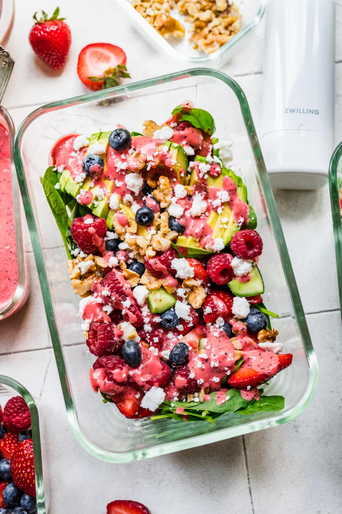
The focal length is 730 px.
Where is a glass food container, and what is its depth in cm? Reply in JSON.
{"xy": [63, 299], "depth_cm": 48.2}
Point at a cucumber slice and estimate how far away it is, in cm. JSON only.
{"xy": [248, 285], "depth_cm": 44.6}
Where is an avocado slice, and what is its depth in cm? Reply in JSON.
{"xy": [178, 159], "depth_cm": 44.9}
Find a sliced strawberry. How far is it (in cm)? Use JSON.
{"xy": [101, 65], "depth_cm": 53.6}
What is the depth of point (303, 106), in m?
0.498
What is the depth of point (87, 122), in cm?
49.5
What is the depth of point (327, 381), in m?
0.517
